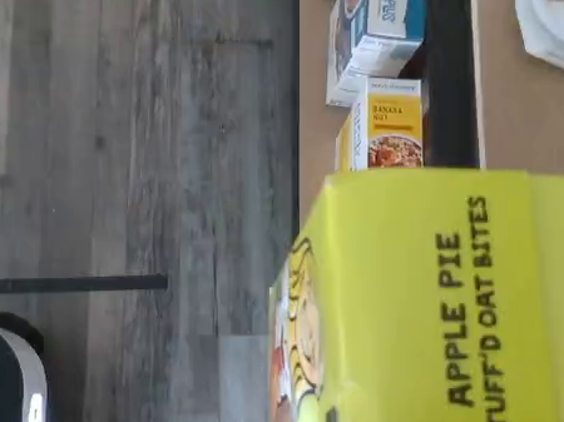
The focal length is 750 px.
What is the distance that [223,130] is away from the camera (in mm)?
1075

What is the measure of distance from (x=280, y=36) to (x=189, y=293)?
0.402 meters

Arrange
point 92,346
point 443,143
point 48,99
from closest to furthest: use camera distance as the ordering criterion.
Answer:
point 443,143
point 92,346
point 48,99

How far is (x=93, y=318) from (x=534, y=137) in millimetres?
783

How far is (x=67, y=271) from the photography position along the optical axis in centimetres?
100.3

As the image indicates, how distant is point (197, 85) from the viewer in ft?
3.567

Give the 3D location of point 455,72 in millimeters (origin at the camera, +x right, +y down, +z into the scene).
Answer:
(78, -62, 344)

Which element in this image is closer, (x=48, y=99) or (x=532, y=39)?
(x=532, y=39)

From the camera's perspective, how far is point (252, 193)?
1056 millimetres

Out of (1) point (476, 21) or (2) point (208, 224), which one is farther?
(2) point (208, 224)

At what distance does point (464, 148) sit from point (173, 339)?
72.7cm

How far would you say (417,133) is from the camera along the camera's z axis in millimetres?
797

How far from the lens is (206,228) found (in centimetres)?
103.7

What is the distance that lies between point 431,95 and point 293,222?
2.227 feet

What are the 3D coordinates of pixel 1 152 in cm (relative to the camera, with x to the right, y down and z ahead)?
(-38.6, -8.1, 103.6)

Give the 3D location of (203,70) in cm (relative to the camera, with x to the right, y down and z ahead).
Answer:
(-11.3, -20.2, 109.4)

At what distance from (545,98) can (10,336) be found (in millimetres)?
541

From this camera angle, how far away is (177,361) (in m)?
0.987

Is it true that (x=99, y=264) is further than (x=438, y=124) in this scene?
Yes

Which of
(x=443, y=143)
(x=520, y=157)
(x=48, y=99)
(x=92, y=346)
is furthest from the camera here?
(x=48, y=99)

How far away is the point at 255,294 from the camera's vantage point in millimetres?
1020

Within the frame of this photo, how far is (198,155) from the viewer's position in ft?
3.484
